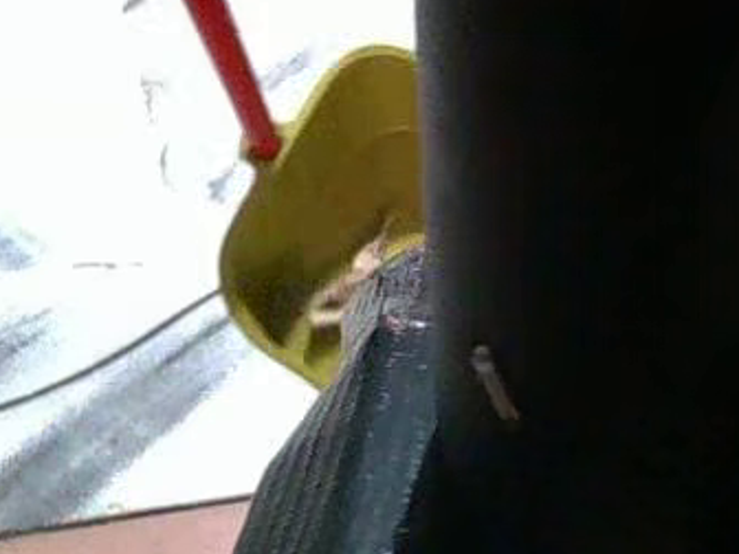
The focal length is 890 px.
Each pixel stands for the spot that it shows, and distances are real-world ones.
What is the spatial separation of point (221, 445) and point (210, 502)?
0.196 ft

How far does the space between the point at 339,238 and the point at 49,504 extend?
1.408 feet

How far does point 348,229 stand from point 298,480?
0.613 meters

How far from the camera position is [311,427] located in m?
0.068

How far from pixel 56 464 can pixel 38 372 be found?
4.32 inches

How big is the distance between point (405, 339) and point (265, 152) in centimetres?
50.8

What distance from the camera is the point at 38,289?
1.041 m

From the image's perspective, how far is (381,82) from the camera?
614 mm

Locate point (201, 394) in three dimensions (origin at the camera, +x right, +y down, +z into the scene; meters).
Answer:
(-0.173, 0.122, 0.969)

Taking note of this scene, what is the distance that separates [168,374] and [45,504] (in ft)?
0.555

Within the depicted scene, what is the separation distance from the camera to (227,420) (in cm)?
95.3

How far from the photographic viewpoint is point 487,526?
6.4cm

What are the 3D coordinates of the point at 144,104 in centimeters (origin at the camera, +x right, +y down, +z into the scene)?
(-30.2, -23.4, 124.2)

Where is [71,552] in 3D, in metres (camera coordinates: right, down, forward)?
(-0.270, 0.253, 0.871)

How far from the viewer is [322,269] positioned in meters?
0.669

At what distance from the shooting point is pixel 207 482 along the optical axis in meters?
0.911

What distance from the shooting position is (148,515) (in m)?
0.893

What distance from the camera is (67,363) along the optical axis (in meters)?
0.984
